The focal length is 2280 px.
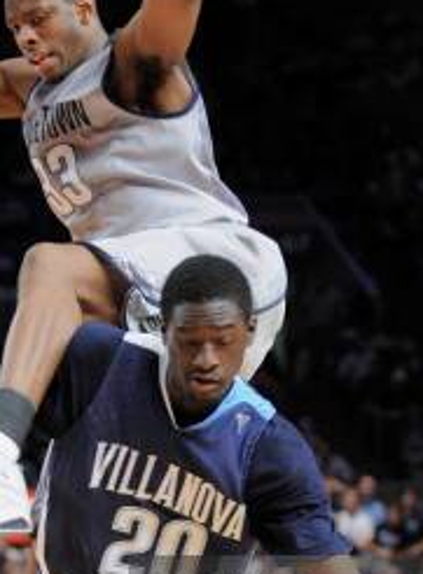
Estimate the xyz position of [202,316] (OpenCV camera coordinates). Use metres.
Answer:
(-0.03, 0.08, 6.27)

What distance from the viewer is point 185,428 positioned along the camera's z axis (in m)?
6.59

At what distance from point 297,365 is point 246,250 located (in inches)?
759

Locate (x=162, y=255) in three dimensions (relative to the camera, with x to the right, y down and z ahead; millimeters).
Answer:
(-147, -94, 6845)

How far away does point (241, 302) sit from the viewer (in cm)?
630

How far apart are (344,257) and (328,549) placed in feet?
69.9

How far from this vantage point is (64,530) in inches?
263

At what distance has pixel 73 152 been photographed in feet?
22.6

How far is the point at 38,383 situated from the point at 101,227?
76 cm

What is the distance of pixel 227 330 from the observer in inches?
248

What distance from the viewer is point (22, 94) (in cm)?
724

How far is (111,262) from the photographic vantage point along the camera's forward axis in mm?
6799

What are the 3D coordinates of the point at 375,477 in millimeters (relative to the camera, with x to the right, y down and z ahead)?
(1799, 2093, 25038)

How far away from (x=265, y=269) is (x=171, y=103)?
583 mm

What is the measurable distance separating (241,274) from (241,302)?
4.8 inches

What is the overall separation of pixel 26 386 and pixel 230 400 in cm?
66

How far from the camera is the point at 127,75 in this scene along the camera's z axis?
6762mm

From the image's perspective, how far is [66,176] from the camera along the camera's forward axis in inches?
273
